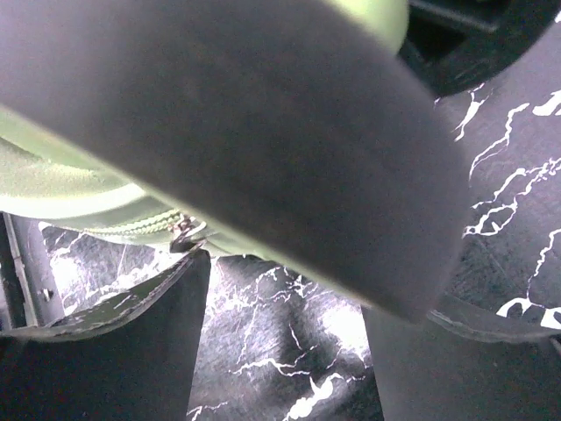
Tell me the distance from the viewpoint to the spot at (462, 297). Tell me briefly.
0.183 m, roughly.

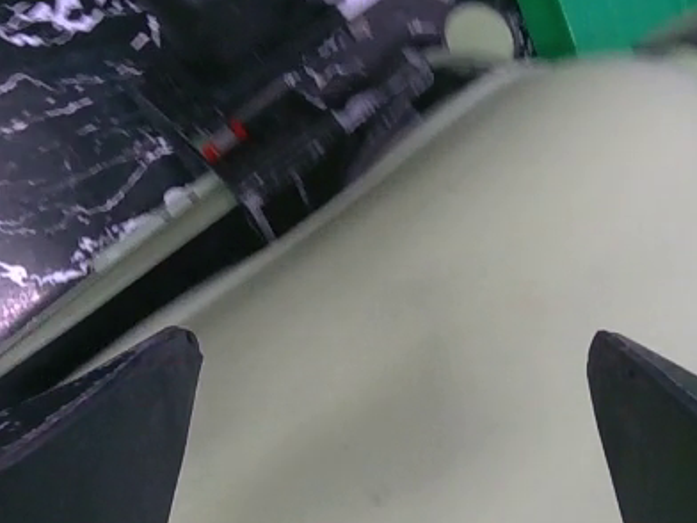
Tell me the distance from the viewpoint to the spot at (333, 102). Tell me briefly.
0.296 m, roughly.

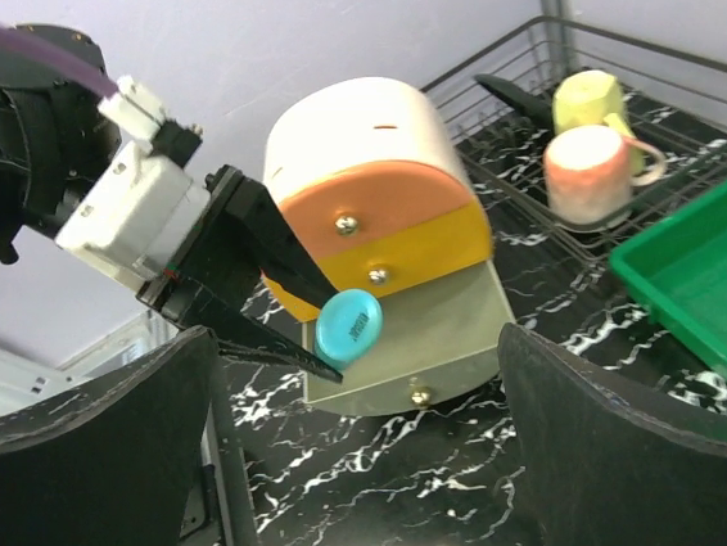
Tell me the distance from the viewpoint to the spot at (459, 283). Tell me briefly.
0.543 m, roughly.

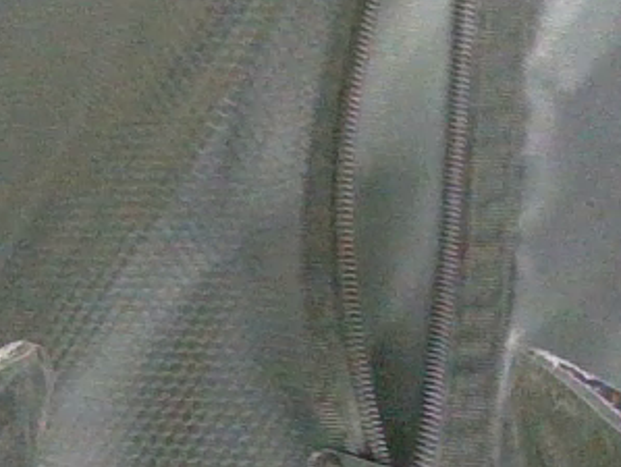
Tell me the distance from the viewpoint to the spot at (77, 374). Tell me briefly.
0.243 m, roughly.

